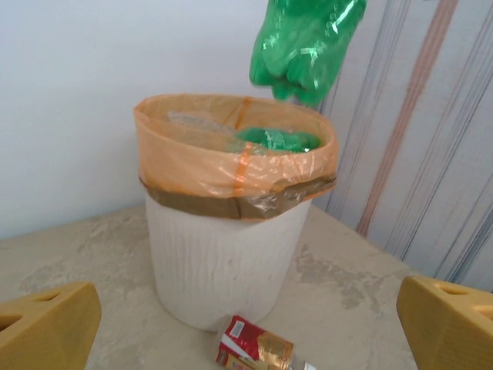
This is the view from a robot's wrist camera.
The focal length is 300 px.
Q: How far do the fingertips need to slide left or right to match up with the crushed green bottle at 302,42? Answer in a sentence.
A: The lateral shift required before the jaws line up with the crushed green bottle at 302,42 is 3.7 cm to the right.
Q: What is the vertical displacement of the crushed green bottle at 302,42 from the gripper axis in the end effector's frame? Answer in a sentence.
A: The vertical component of the crushed green bottle at 302,42's offset from the gripper axis, in the wrist image, is 6.8 cm up.
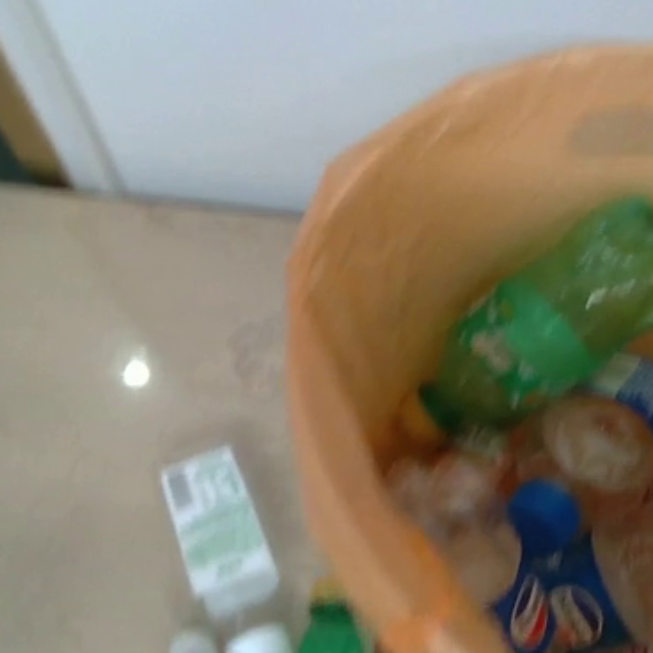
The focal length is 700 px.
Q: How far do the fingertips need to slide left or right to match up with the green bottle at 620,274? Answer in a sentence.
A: The lateral shift required before the jaws line up with the green bottle at 620,274 is 13.7 cm to the right.
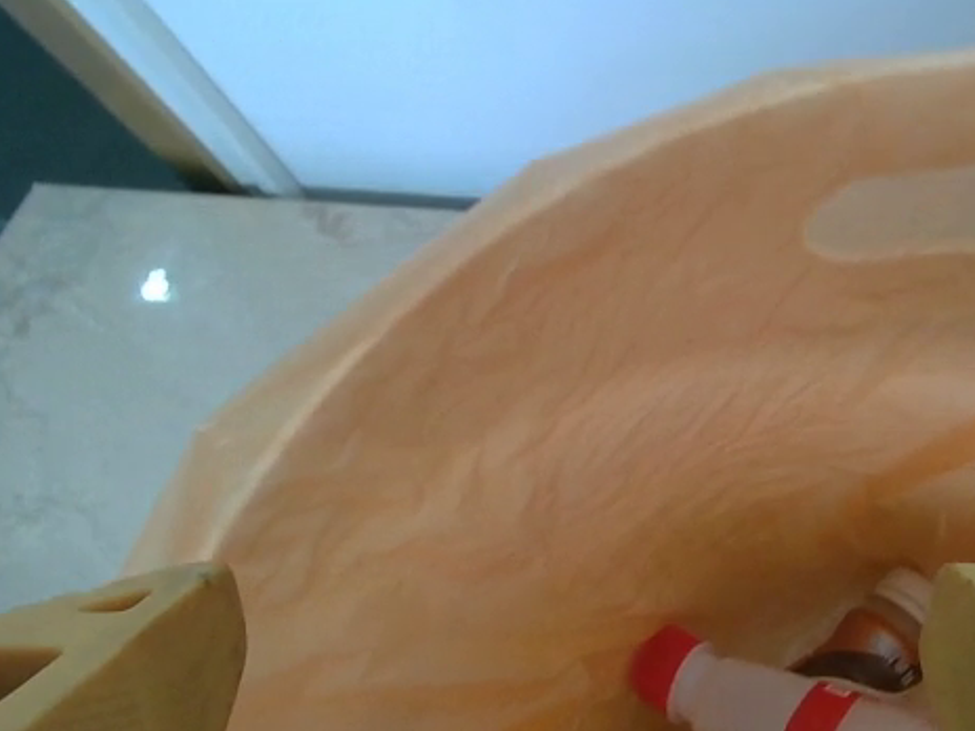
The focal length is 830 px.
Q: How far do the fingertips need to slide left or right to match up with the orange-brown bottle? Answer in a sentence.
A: The lateral shift required before the jaws line up with the orange-brown bottle is 11.3 cm to the right.
